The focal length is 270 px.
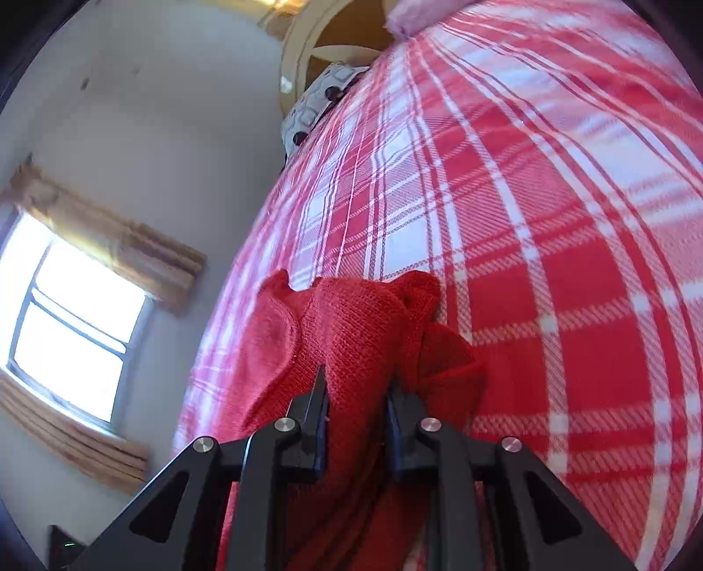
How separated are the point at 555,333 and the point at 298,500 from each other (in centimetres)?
11.4

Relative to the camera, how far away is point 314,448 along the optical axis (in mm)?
70

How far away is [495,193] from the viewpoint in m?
0.140

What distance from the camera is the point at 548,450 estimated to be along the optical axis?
0.220 ft

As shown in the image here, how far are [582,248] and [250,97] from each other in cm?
207.7

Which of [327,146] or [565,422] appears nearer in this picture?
[565,422]

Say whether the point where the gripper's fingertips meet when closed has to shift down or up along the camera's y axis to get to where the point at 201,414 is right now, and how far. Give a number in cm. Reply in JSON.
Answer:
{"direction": "down", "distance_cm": 20.1}

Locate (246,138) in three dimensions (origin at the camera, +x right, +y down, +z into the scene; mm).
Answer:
(-826, -1273, 1699)

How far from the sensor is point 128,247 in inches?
46.15

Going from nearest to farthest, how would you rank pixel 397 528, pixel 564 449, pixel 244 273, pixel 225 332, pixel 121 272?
pixel 564 449 → pixel 397 528 → pixel 225 332 → pixel 244 273 → pixel 121 272

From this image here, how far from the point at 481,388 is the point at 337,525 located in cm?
8.1

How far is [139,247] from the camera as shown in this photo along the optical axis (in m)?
1.227

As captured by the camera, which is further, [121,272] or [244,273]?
[121,272]

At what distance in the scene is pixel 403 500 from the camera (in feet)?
0.284

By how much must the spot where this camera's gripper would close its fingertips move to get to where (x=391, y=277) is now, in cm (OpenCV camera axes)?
(2.6, -5.5, 5.8)

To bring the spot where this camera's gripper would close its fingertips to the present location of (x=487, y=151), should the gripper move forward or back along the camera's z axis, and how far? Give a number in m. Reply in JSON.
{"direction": "forward", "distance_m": 0.031}

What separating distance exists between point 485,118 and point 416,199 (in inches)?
4.07

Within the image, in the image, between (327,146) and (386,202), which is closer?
(386,202)

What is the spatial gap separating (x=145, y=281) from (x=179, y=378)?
617mm

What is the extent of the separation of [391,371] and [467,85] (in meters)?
0.328

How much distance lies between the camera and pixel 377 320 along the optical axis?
0.102 meters

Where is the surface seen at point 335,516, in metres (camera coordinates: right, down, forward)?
(-0.007, 0.082, 0.081)

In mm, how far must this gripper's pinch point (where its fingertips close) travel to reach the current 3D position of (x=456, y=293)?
67

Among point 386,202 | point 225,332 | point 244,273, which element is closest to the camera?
point 386,202

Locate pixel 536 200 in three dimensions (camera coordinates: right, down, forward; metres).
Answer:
(0.098, -0.055, 0.114)

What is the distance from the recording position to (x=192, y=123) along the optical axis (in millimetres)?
1549

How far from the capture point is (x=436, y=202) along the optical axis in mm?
184
